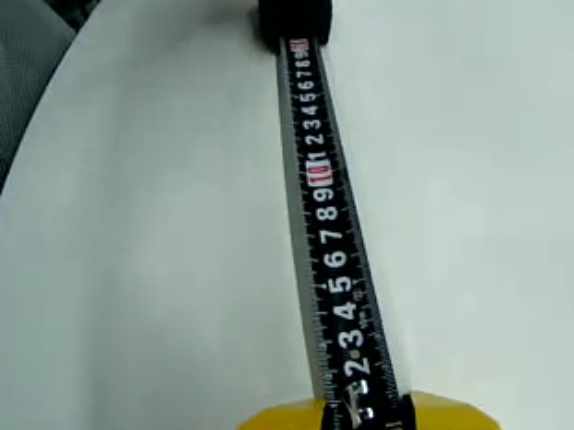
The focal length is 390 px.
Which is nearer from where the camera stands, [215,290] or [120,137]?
[215,290]

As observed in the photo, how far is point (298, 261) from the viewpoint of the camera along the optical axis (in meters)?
0.155

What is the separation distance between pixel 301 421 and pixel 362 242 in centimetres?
7.6

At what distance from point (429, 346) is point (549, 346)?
48 mm

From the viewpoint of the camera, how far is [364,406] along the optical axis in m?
0.112

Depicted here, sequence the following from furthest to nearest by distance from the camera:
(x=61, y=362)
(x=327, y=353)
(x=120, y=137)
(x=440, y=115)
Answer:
(x=120, y=137) > (x=440, y=115) > (x=61, y=362) > (x=327, y=353)

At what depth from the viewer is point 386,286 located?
144 mm

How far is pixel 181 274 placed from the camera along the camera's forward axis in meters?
0.161

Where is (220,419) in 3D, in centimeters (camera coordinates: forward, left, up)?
(12.7, 2.7, -7.3)

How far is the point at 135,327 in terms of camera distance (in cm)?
15.2

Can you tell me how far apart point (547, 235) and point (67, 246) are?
0.229 metres

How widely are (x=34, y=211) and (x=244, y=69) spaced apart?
0.505 feet

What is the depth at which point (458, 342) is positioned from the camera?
0.417 feet

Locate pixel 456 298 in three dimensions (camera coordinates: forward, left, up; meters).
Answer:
(0.136, -0.063, -0.032)

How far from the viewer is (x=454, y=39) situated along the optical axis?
0.717ft

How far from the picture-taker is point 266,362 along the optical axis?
13.6 centimetres

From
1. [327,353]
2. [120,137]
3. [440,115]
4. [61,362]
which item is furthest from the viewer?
[120,137]

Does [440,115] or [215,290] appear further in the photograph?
[440,115]

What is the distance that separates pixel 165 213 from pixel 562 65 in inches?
10.00

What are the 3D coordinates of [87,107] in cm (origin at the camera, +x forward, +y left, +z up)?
(24.0, 14.1, 7.2)

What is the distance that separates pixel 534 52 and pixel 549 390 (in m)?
0.211

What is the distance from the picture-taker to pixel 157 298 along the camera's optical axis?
157mm

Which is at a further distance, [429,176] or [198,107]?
[198,107]
